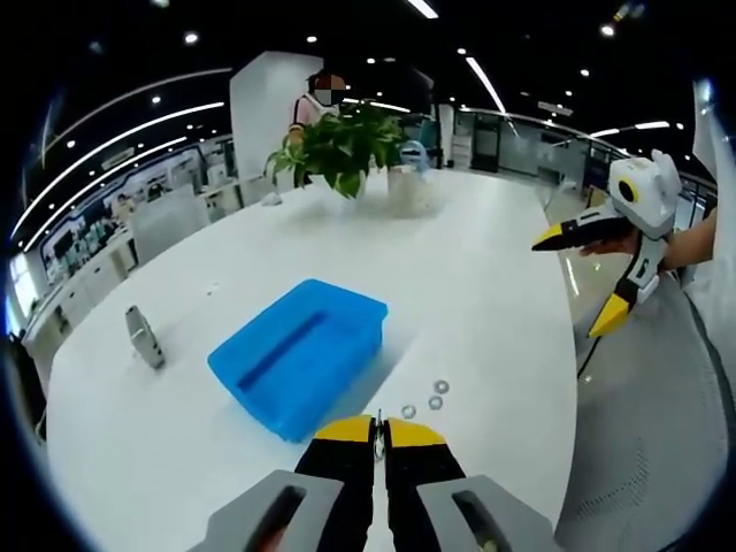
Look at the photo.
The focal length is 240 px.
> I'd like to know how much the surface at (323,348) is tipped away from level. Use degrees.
1 deg
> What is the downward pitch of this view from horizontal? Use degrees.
32 deg
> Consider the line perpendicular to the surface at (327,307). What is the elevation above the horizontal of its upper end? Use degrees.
8 deg
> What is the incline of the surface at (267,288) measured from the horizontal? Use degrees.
0 deg
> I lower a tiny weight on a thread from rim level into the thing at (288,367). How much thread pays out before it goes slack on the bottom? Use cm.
5 cm
